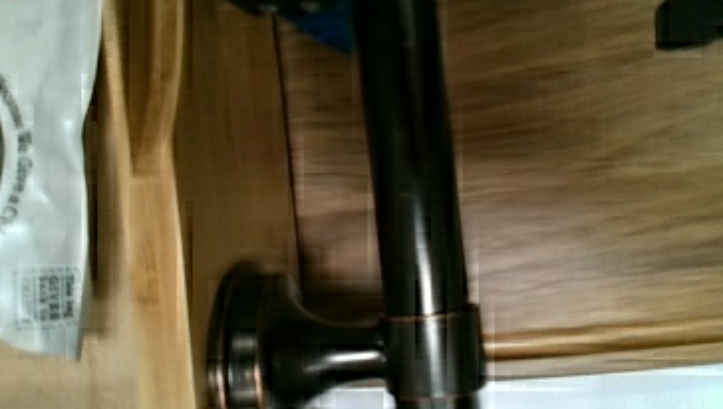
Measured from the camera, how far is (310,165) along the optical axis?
0.227 m

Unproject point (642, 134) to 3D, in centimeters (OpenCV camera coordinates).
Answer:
(9.7, -2.4, 20.8)

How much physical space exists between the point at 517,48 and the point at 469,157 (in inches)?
1.65

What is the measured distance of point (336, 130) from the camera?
0.741ft

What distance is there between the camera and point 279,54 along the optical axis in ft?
0.756

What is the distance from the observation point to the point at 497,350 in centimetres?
21.5

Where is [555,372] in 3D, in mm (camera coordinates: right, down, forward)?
(68, 59, 213)

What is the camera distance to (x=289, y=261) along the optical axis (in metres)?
0.211

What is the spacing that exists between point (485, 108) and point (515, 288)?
0.065m

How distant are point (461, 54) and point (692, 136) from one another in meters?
0.083

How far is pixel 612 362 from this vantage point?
210 mm

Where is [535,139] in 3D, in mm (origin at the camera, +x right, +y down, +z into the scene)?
(61, -23, 214)

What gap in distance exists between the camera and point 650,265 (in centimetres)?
20.7

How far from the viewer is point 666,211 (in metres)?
0.206

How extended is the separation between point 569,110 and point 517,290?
0.066m

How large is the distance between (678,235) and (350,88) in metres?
0.126

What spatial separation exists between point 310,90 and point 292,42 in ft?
0.063

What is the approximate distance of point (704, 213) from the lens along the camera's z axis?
205 millimetres
